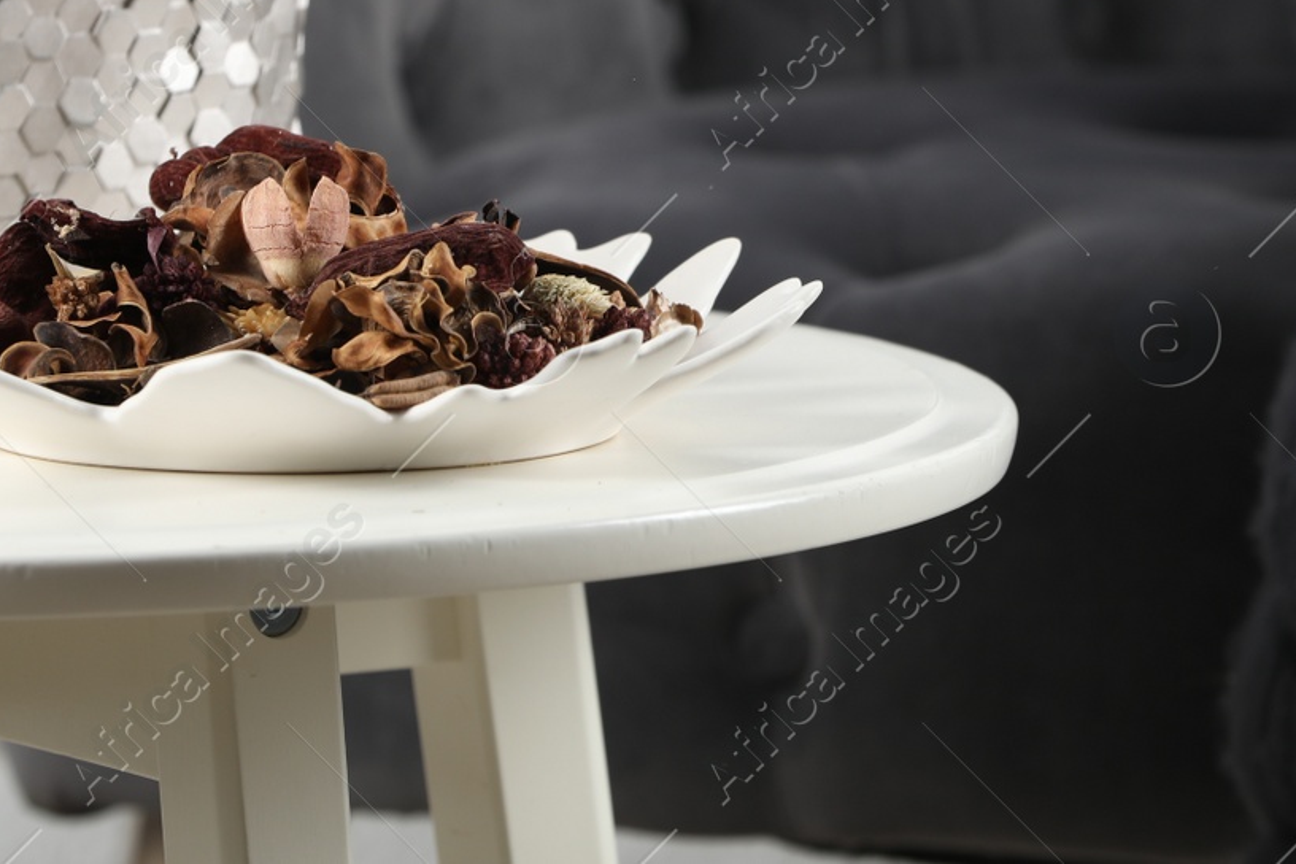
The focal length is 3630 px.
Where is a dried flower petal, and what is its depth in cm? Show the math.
Location: (464, 245)
Edge pixels: (329, 261), (531, 253)
Apparent size = √((531 - 329)² + (261 - 253)²) = 202 px
Real size ≈ 5.0 cm
Distance from the camera = focal length × real size / apparent size = 3630 × 5.0 / 202 = 89.9 cm
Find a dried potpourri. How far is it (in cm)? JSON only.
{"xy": [278, 286], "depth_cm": 90.7}
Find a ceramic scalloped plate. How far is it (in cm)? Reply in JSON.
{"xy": [304, 402], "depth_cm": 84.6}
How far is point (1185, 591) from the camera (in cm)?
144.6
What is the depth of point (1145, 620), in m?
1.446
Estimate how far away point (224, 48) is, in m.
1.049
